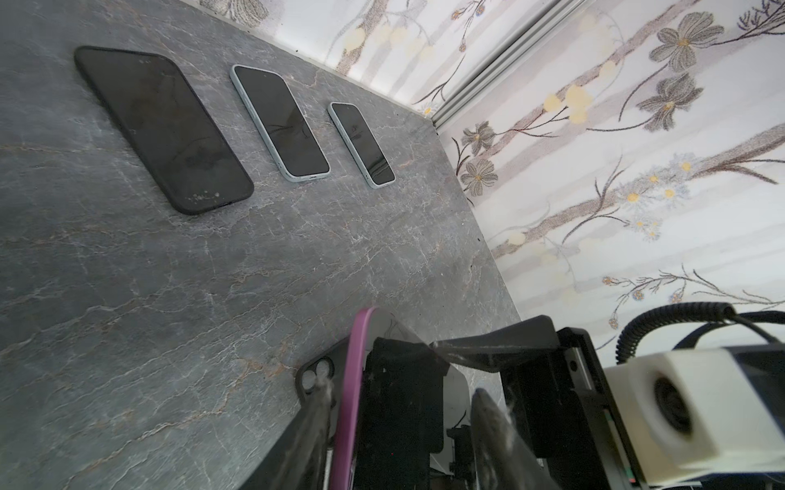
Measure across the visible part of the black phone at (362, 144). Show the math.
Actual size ≈ 15.2 cm
Edge pixels: (339, 102), (385, 185)
Size in the image = √((385 - 339)² + (185 - 102)²) = 95 px
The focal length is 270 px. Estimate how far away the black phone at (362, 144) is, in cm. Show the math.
Depth = focal length · actual size / size in the image = 270 · 15.2 / 95 = 43.2 cm
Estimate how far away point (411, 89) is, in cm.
71.4
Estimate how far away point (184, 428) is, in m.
0.187
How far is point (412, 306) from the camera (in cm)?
41.2
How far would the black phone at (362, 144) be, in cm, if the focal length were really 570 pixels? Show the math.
Depth = focal length · actual size / size in the image = 570 · 15.2 / 95 = 91.2 cm
